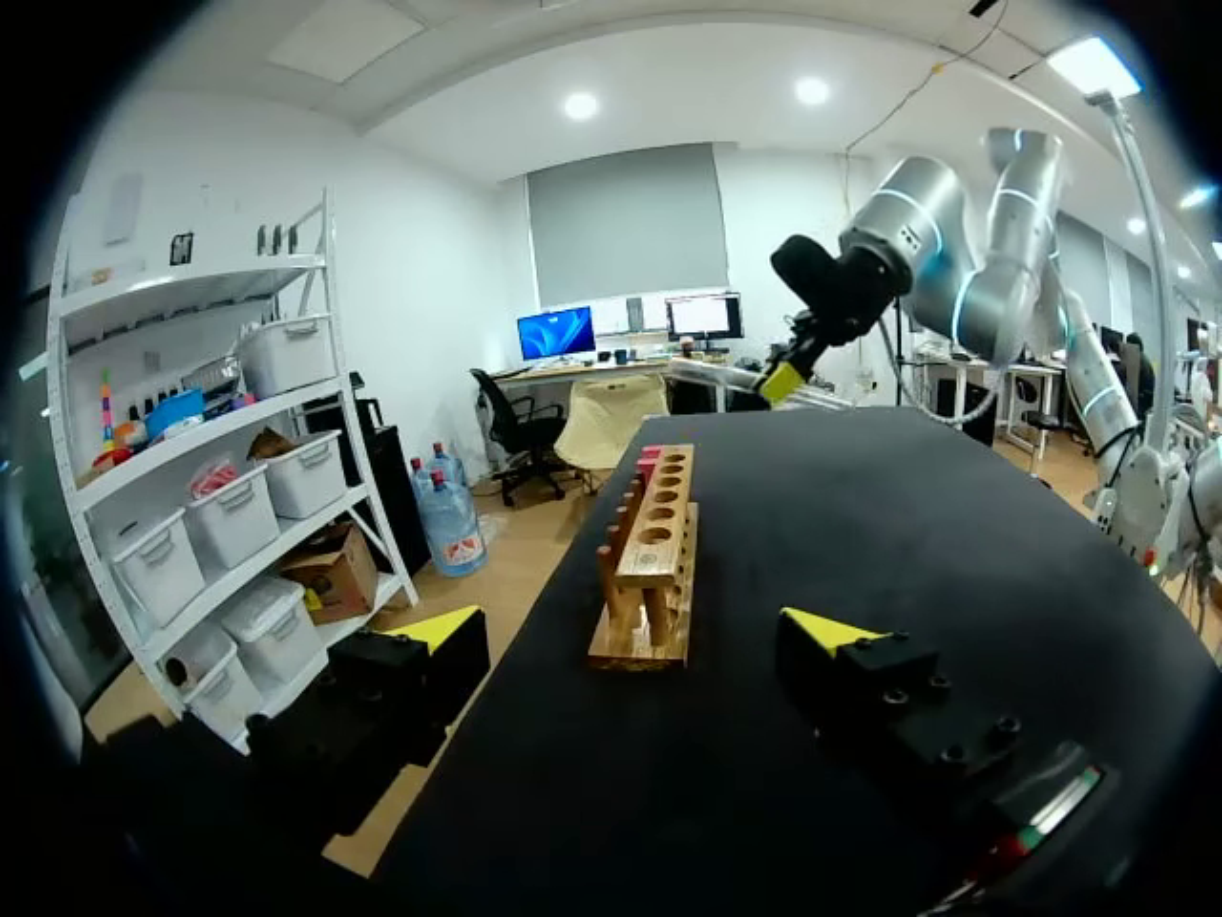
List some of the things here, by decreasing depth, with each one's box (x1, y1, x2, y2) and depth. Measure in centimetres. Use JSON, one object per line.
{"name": "computer monitor", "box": [517, 306, 596, 359], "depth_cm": 282.8}
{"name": "computer monitor", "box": [666, 294, 743, 340], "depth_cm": 274.3}
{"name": "black office chair", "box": [470, 369, 565, 506], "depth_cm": 224.6}
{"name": "beige chair", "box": [554, 374, 668, 483], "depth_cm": 205.9}
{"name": "cardboard box", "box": [279, 522, 378, 625], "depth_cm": 109.6}
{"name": "white metal shelf", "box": [315, 573, 401, 648], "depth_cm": 105.6}
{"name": "white plastic storage bin", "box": [263, 430, 346, 520], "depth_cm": 101.0}
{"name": "wooden test tube rack", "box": [588, 445, 699, 671], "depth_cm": 23.8}

